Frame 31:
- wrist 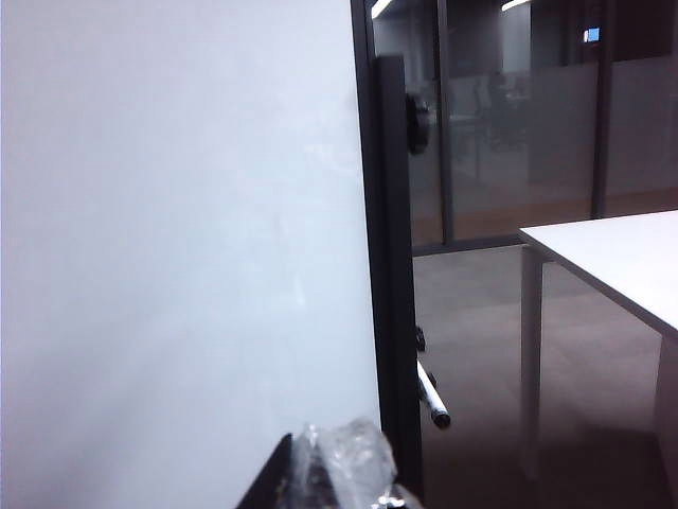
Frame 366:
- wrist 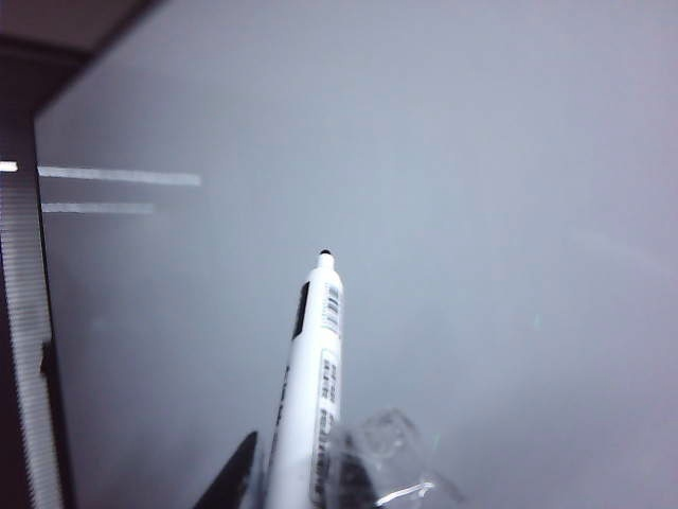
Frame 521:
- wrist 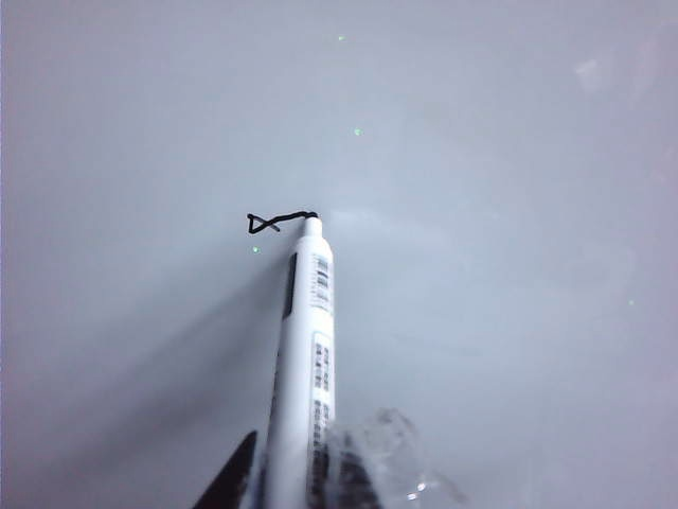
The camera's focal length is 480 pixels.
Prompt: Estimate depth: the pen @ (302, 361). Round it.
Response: roughly 12 centimeters

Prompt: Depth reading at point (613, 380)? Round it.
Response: roughly 17 centimeters

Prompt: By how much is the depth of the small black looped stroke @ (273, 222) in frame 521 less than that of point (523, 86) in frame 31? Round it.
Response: 280 centimeters

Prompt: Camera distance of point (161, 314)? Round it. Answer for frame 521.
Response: roughly 21 centimeters

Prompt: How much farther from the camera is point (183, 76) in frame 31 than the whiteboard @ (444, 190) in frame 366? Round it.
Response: 5 centimeters

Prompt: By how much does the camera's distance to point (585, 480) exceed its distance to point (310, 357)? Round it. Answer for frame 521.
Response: roughly 6 centimeters

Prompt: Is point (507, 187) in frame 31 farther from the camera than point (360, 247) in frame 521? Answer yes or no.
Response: yes

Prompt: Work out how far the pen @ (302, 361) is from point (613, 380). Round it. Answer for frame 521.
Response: roughly 12 centimeters

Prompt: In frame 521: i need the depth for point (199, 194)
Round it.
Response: roughly 19 centimeters

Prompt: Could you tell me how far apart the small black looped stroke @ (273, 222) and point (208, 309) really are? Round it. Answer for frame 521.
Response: roughly 5 centimeters

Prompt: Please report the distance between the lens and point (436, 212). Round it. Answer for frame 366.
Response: roughly 32 centimeters

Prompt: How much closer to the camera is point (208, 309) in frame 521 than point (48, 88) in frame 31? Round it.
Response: 16 centimeters

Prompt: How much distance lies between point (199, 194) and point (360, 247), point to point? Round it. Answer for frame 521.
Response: roughly 7 centimeters

